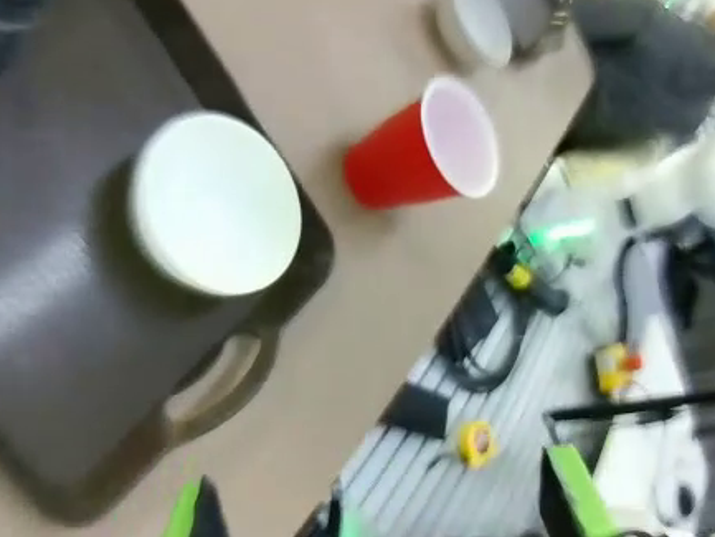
**What distance is there between the spot at pixel x=222, y=204 and the spot at pixel x=108, y=4? Answer in centimeters. Use a full sentence.**
The spot at pixel x=222, y=204 and the spot at pixel x=108, y=4 sit about 16.3 cm from each other.

**The spot at pixel x=327, y=314 to the spot at pixel x=304, y=405, how far? Answer in centimeters. Use a full sentence.**
distance from the spot at pixel x=327, y=314 to the spot at pixel x=304, y=405 is roughly 6.7 cm

**Length of the straight line joining the spot at pixel x=0, y=501 and the spot at pixel x=329, y=192? Answer in centimeters. Use a full sentence.**
The spot at pixel x=0, y=501 and the spot at pixel x=329, y=192 sit about 30.4 cm from each other.

**Tell me the distance between the camera and the spot at pixel x=0, y=501. Answer in centimeters. Use a full sentence.**
The camera's distance to the spot at pixel x=0, y=501 comes out to 26.8 cm.

